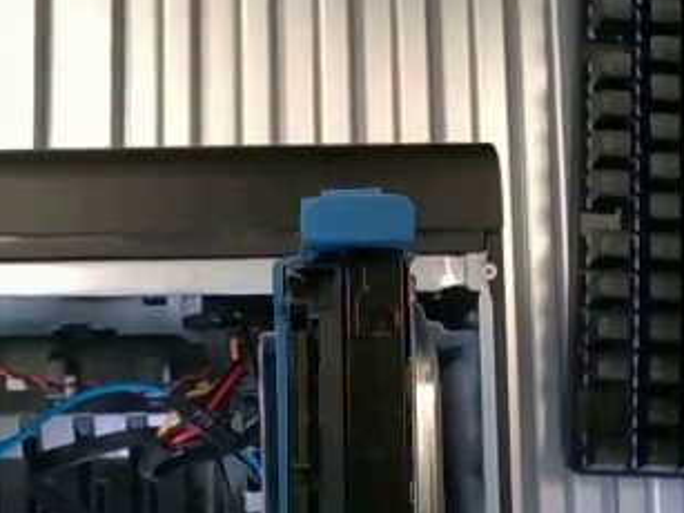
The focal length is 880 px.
Distance of point (284, 204) from the lens? Reply in plain English. -> It's 272 mm away.
What's the z-distance of point (43, 364) from the camera? Reply in plain English. -> Roughly 320 mm.
is point (10, 114) more distant from the lens than point (63, 237)
(yes/no) -> yes
Compute the depth of point (12, 94) in camera coordinates. Reply in plain English. -> Depth: 451 mm.
